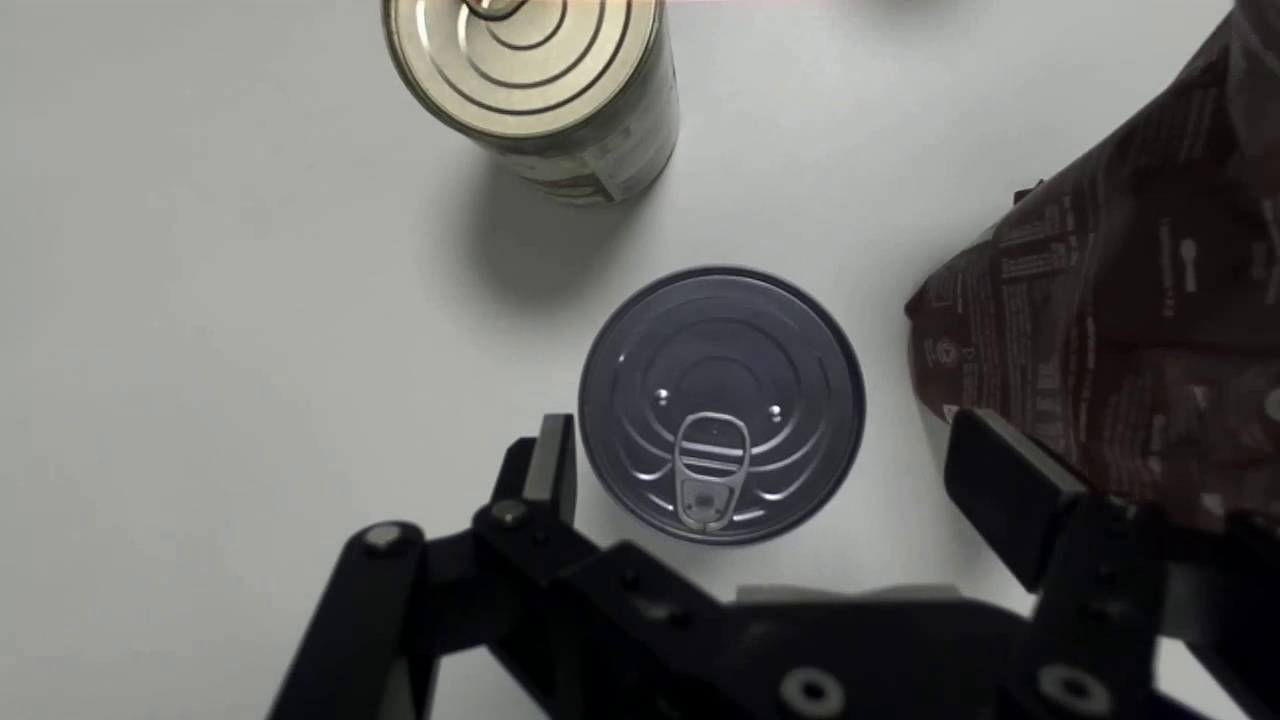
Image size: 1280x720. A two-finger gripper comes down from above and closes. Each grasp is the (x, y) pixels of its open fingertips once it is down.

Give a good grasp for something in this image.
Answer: [[571, 404], [870, 386]]

